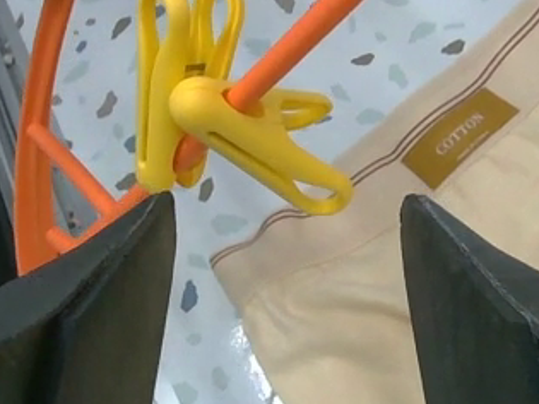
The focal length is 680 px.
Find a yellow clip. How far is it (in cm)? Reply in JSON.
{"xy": [254, 141], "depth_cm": 16.4}
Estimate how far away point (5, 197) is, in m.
0.403
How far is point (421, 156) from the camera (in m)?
0.318
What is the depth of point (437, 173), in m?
0.311
